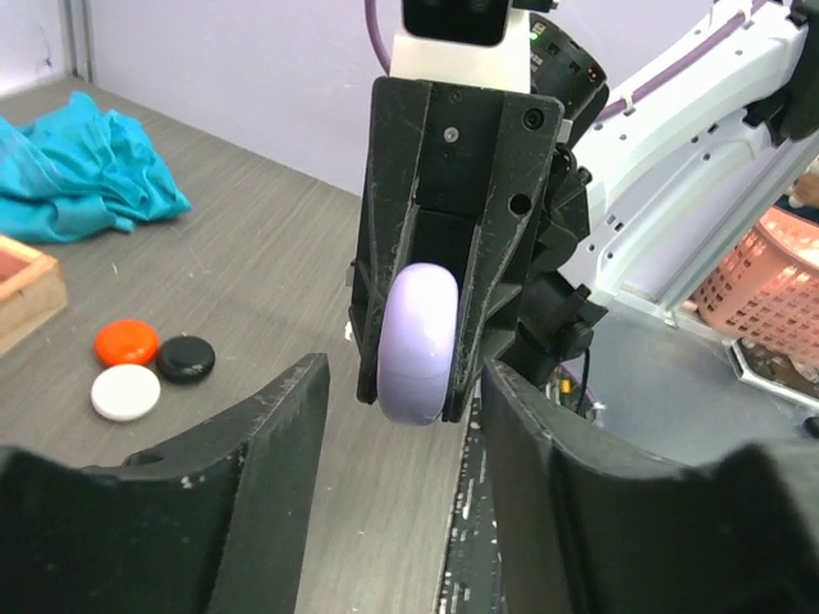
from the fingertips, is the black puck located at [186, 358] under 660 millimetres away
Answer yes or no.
Yes
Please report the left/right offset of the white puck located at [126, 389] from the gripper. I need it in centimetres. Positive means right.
-22.6
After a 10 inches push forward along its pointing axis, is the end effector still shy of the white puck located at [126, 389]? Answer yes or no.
No
